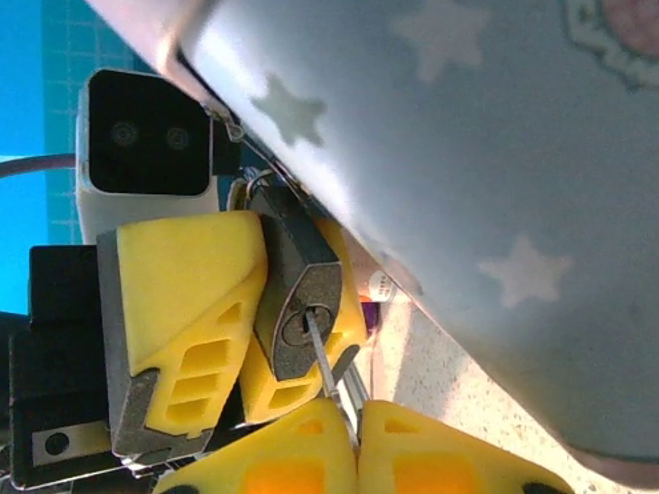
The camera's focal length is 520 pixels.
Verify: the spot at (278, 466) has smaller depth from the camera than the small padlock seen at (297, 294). Yes
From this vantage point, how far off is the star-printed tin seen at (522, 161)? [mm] 62 mm
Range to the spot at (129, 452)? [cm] 12.6 cm
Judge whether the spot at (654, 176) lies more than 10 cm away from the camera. No
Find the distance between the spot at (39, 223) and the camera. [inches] 28.1 in
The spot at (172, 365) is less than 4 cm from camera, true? No
